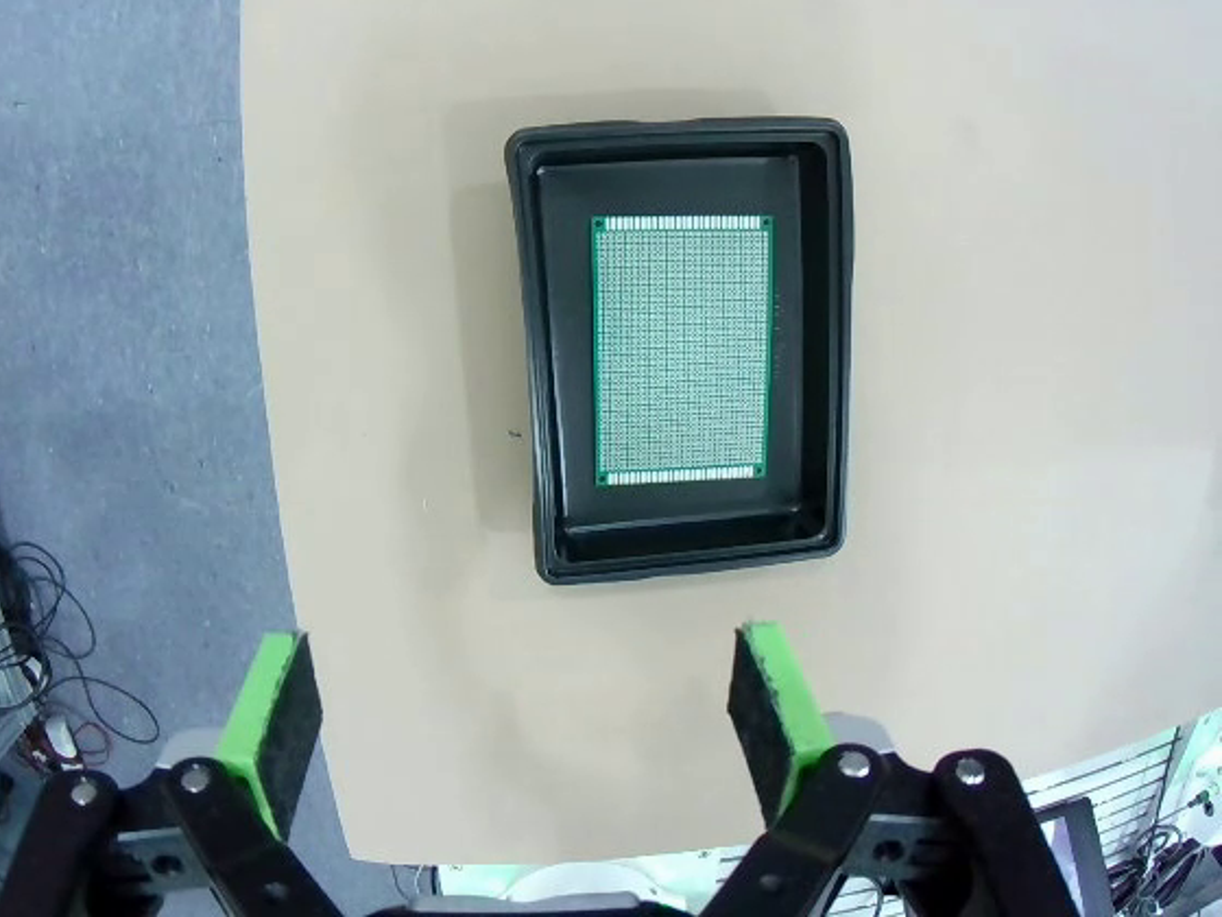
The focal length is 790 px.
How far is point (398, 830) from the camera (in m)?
0.411
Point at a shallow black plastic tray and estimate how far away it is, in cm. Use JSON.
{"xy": [773, 164], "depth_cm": 31.5}
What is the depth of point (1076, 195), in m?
0.321
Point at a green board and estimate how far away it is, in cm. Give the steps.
Pixel: (681, 282)
Edges: (682, 218), (686, 482)
Size in the image = √((686 - 682)² + (482 - 218)²) = 264 px
Real size ≈ 11.8 cm
Distance from the camera = focal length × real size / size in the image = 790 × 11.8 / 264 = 35.3 cm
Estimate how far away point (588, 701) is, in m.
0.387
